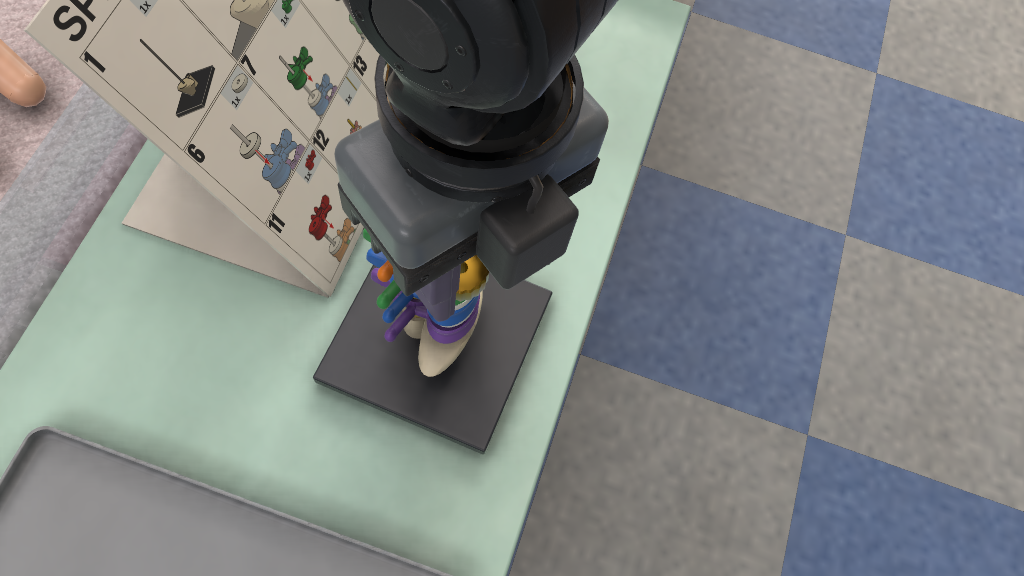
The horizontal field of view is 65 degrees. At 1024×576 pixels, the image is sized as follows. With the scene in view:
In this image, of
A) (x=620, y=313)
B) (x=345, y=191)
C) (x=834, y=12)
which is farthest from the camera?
(x=834, y=12)

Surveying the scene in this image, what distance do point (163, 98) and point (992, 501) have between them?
5.147 ft

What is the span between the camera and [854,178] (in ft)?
5.756

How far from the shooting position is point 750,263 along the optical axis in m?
1.649

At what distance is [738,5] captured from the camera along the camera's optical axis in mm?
1918

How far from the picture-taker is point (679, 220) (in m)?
1.673

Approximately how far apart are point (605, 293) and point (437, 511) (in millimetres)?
1009

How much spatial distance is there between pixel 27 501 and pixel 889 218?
1.644 meters

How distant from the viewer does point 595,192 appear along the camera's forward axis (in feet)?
2.468

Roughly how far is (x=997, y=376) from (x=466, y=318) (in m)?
1.429

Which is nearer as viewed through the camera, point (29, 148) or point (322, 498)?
point (322, 498)

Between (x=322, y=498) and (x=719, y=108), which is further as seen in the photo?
(x=719, y=108)

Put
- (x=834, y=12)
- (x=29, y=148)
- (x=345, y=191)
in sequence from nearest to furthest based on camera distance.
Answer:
1. (x=345, y=191)
2. (x=29, y=148)
3. (x=834, y=12)

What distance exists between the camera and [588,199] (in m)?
0.749

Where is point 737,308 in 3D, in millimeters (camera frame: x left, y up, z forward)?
(-447, -41, 1607)

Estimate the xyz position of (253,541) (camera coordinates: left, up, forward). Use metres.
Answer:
(0.192, -0.189, 0.603)

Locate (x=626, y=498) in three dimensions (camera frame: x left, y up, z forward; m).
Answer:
(-0.204, -0.374, 1.440)

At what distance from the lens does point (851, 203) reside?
1.728 meters

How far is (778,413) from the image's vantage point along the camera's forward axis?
1529 millimetres

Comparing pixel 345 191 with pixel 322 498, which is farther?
pixel 322 498

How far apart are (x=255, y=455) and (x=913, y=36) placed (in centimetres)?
188.6

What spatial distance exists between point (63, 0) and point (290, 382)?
0.317m

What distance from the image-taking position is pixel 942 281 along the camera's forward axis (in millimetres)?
1674
